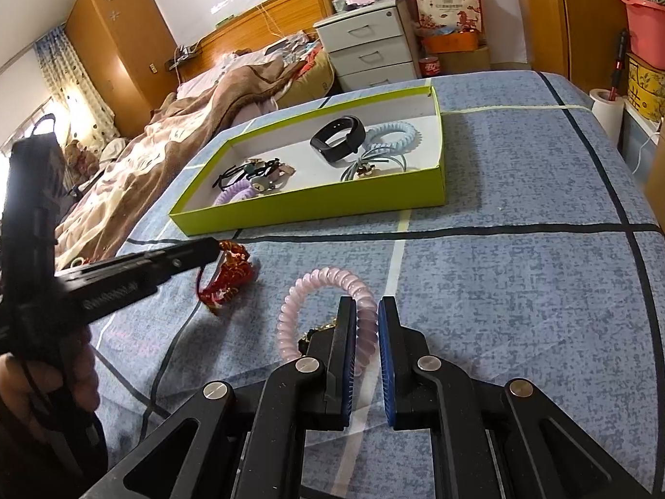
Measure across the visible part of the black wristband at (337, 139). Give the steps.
Actual size ~ 5.0 cm
Edges: (316, 149), (364, 127)
Apparent size = sqrt((364 - 316)**2 + (149 - 127)**2) = 53 px
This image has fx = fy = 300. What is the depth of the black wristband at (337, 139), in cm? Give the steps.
Distance = focal length * actual size / apparent size = 300 * 5.0 / 53 = 28.3 cm
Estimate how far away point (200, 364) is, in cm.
17.1
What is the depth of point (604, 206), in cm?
15.2
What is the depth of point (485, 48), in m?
1.251
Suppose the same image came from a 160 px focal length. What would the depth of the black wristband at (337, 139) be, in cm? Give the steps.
Distance = focal length * actual size / apparent size = 160 * 5.0 / 53 = 15.1 cm
